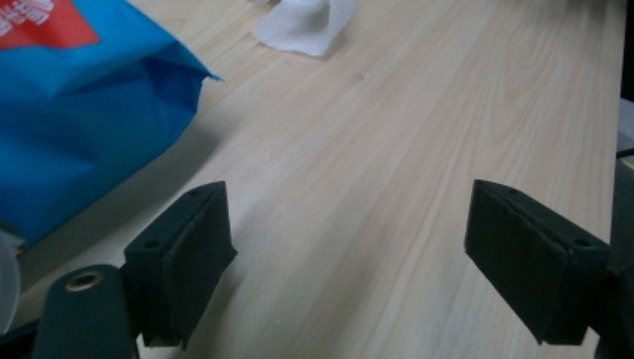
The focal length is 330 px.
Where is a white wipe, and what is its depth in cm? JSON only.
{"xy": [299, 27], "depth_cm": 17.7}
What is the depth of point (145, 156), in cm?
11.3
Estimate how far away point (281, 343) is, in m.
0.106
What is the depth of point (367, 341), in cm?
11.3
